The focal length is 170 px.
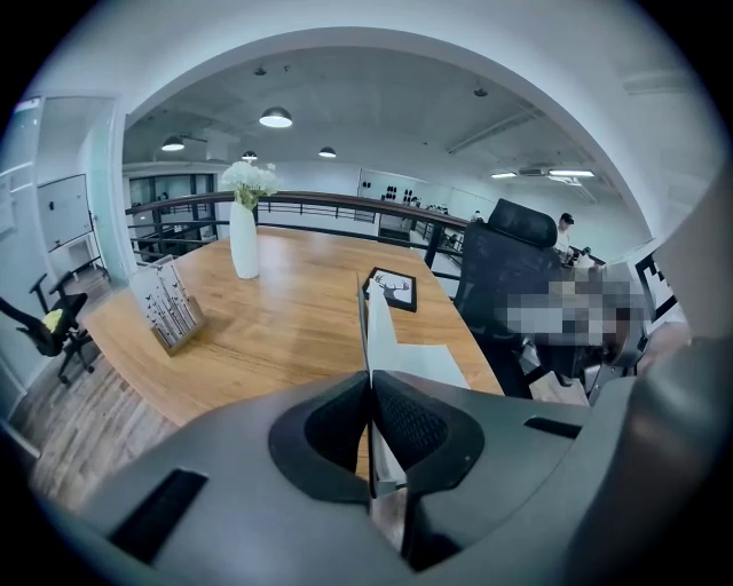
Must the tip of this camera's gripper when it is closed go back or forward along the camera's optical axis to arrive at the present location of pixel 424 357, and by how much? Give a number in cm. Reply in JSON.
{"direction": "forward", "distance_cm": 18.7}

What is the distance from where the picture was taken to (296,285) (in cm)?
45.0

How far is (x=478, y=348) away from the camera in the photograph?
0.346 m

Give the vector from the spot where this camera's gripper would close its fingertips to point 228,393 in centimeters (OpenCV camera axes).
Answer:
(-20.2, 9.1, 7.2)

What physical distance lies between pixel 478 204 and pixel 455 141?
2.484m

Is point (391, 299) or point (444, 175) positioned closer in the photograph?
point (391, 299)

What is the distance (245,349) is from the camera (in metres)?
0.251

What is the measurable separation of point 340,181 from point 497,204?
619.8 centimetres

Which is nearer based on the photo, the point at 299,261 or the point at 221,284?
the point at 221,284

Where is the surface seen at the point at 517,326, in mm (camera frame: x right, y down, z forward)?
(781, 191, 729)

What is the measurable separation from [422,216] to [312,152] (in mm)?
5782

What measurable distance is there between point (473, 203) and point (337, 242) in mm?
6897

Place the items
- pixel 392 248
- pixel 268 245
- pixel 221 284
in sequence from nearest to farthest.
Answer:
1. pixel 221 284
2. pixel 268 245
3. pixel 392 248

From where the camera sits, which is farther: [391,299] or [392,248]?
[392,248]

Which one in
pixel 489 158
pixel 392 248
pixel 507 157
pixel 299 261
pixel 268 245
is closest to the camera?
pixel 299 261

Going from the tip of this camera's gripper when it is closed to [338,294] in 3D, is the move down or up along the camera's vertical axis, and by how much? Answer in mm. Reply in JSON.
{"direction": "up", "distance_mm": 42}

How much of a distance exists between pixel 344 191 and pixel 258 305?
656.0cm

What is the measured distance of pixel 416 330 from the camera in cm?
37.5

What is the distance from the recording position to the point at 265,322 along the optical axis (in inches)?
12.43

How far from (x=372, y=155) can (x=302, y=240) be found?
583.5 cm

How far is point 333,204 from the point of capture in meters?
1.007

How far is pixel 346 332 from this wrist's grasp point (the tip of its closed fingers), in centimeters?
23.4

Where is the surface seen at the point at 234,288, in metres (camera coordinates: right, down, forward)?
(-0.345, -0.003, 0.385)

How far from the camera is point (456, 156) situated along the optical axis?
14.594ft

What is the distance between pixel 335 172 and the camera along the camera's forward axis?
208.74 inches

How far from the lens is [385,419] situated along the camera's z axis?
86 mm

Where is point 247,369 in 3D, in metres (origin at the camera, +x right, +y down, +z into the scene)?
(-0.184, 0.122, 0.223)
